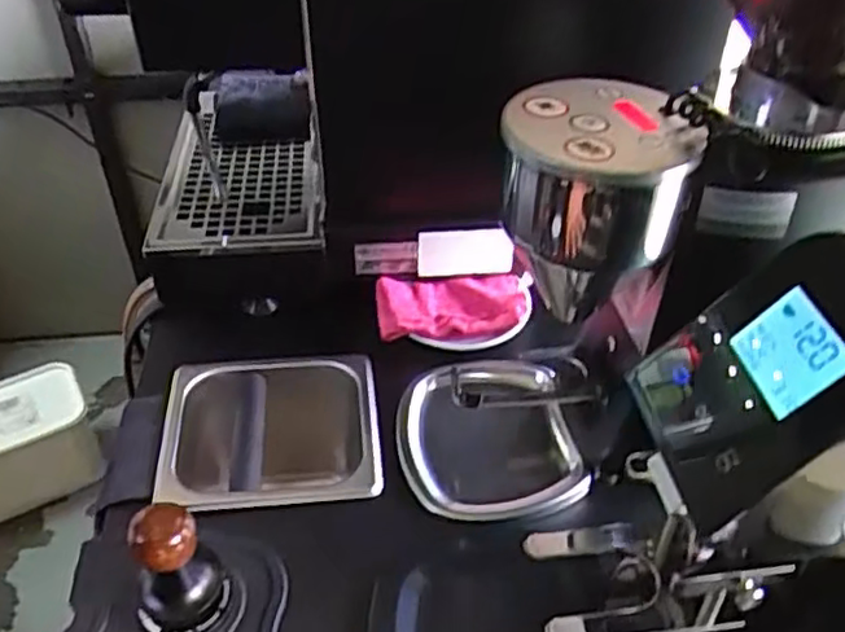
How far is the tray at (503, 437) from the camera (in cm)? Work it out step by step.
Edges: (397, 453), (581, 453)
True size ≈ 15.8 cm
Size in pixels = 581 - 397 = 184 px
Focal length ≈ 800 px
Distance = focal length * true size / size in pixels = 800 * 15.8 / 184 = 68.7 cm
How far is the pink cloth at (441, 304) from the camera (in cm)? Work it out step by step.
Edges: (376, 309), (525, 307)
True size ≈ 13.9 cm
Size in pixels = sqrt((525 - 376)^2 + (309 - 307)^2) = 149 px
Distance = focal length * true size / size in pixels = 800 * 13.9 / 149 = 74.6 cm
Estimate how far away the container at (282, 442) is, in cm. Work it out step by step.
Edges: (159, 445), (379, 431)
True size ≈ 19.4 cm
Size in pixels = sqrt((379 - 159)^2 + (445 - 431)^2) = 220 px
Distance = focal length * true size / size in pixels = 800 * 19.4 / 220 = 70.5 cm
